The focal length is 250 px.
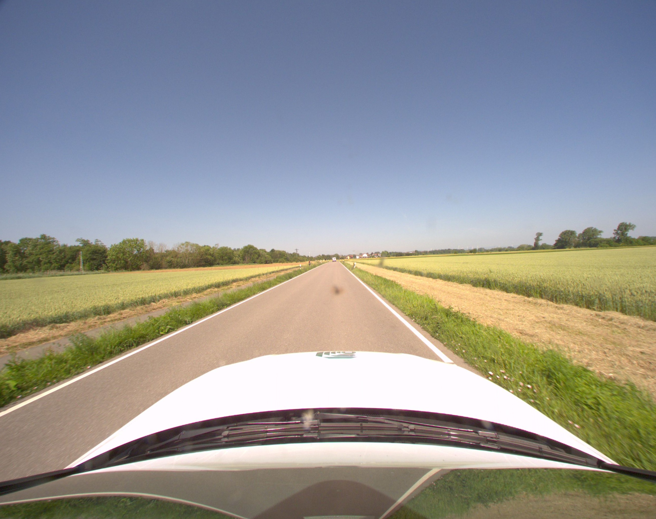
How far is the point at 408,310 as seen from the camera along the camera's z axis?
22.1 ft

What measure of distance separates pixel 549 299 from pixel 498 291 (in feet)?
8.22

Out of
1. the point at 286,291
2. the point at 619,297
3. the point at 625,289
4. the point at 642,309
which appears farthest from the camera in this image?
the point at 286,291

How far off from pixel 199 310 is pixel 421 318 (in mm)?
6640

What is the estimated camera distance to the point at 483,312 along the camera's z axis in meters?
8.17

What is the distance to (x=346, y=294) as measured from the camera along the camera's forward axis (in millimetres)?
10621

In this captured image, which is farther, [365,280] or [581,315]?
[365,280]

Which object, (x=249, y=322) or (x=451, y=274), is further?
(x=451, y=274)

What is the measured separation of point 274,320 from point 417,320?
3.60m

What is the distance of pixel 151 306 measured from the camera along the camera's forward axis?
38.3 feet

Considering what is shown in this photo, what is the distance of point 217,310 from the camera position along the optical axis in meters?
8.43

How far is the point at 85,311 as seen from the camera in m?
9.34

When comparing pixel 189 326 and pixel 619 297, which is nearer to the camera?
pixel 189 326

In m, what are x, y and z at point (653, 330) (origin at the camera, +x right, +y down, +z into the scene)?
(7.96, 1.78, 6.09)

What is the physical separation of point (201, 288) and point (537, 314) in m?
18.5

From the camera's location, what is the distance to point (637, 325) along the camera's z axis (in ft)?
21.1

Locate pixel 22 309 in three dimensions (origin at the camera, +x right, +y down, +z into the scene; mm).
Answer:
(-12532, 2027, 9904)

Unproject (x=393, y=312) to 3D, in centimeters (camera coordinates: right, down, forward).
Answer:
(172, 151, 690)

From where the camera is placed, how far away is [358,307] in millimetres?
7735

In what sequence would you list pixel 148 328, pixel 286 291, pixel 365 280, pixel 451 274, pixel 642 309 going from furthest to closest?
pixel 451 274 → pixel 365 280 → pixel 286 291 → pixel 642 309 → pixel 148 328

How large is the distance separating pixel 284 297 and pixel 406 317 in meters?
5.60

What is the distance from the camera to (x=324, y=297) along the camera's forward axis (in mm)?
9825

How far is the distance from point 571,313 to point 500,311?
207cm
